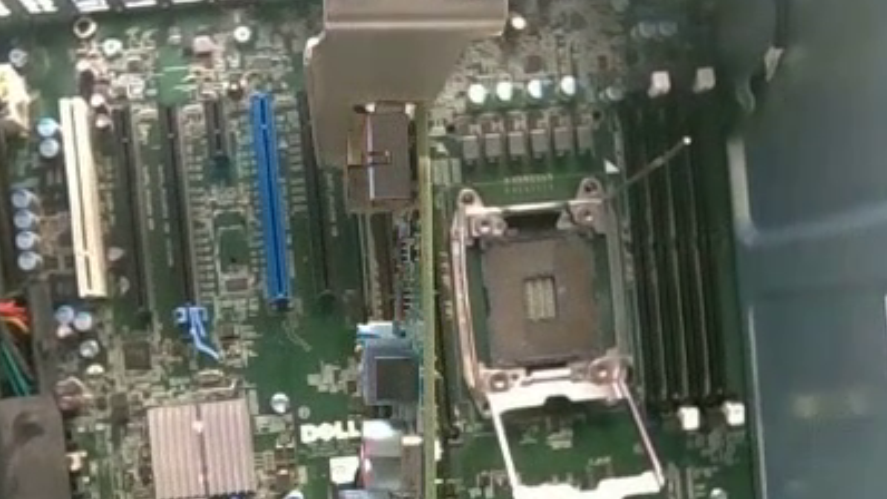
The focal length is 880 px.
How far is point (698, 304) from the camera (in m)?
0.396
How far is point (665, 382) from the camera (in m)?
0.396
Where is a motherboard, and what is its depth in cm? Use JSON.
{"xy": [237, 359], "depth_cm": 39.4}
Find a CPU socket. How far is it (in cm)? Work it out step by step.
Position in the image: (540, 281)
Edge pixels: (462, 365), (619, 336)
Apparent span = √((619 − 462)² + (365 − 336)²) = 160 px
Physical span ≈ 7.4 cm
Depth = focal length × physical span ÷ apparent span = 880 × 7.4 ÷ 160 = 40.7 cm
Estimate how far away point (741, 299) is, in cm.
39.7
